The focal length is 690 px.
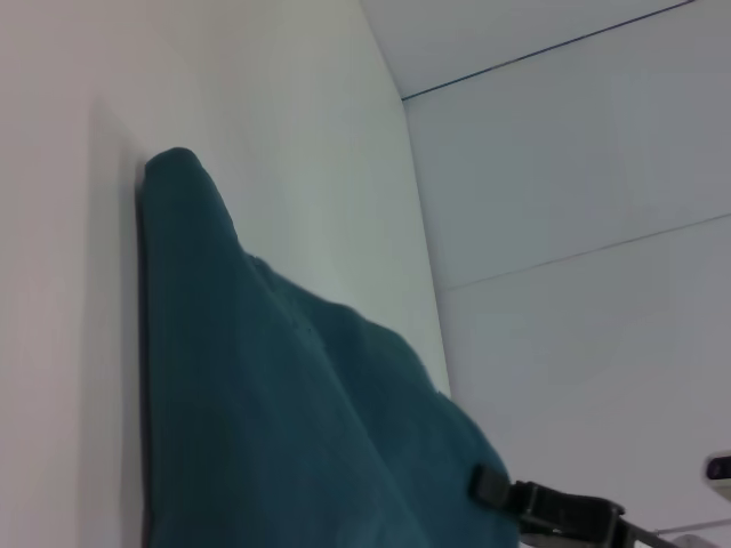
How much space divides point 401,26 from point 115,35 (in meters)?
0.85

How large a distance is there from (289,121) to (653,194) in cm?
63.3

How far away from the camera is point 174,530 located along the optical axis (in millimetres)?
241

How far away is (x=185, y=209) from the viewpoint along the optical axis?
0.29 meters

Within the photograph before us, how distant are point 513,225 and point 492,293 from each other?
0.12 m

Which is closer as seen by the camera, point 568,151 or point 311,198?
point 311,198

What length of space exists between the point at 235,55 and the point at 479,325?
0.63m

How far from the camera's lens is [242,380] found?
262 millimetres

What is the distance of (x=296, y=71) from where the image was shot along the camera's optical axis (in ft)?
2.00

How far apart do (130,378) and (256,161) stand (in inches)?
8.88

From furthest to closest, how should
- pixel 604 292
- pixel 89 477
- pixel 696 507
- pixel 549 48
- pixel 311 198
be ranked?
pixel 549 48 → pixel 604 292 → pixel 696 507 → pixel 311 198 → pixel 89 477

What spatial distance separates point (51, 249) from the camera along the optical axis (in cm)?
24.1

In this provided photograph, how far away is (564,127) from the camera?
108.6 centimetres

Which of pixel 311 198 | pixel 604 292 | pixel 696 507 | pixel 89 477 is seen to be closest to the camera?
pixel 89 477

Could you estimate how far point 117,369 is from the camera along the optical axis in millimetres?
257

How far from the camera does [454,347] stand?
1001mm

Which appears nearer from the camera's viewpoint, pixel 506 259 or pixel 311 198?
pixel 311 198

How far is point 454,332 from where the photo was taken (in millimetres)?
1011

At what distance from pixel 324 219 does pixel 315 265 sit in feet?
0.23

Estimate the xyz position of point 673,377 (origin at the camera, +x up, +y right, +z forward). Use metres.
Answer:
(-0.122, 0.389, 0.867)

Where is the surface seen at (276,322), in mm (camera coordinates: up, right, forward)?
(-18, -33, 287)

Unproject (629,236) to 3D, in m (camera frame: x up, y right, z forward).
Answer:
(0.058, 0.376, 0.968)

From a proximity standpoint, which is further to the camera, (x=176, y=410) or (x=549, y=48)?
(x=549, y=48)
